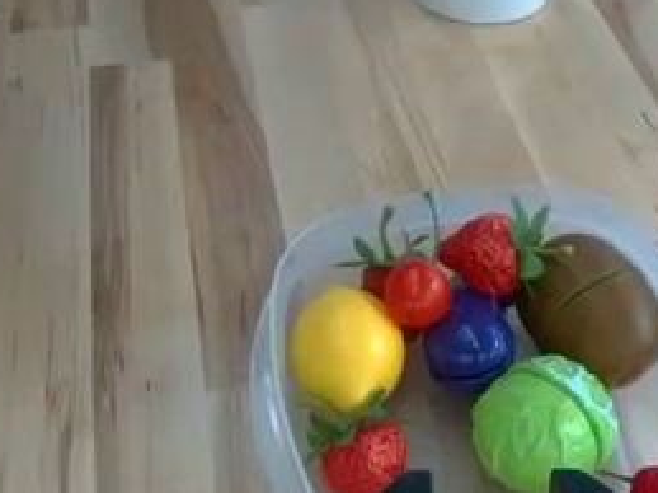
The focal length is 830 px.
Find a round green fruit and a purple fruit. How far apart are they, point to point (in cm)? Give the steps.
Round green fruit: pixel (542, 415), depth ≈ 29.0 cm
Purple fruit: pixel (468, 346), depth ≈ 31.3 cm
Difference across the image ≈ 3.5 cm
Depth difference = 31.3 − 29.0 = 2.3 cm
Distance = √(difference across the image² + depth difference²) = √(3.5² + 2.3²) = 4.2 cm
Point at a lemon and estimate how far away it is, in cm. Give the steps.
Pixel: (344, 336)
Opposite edges: (312, 302), (374, 395)
Size in the image = √((374 − 312)² + (395 − 302)²) = 112 px
Real size ≈ 4.3 cm
Depth = focal length × real size / size in the image = 830 × 4.3 / 112 = 31.9 cm
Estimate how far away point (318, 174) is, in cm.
41.9
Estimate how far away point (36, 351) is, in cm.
34.0
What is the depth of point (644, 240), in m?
0.404
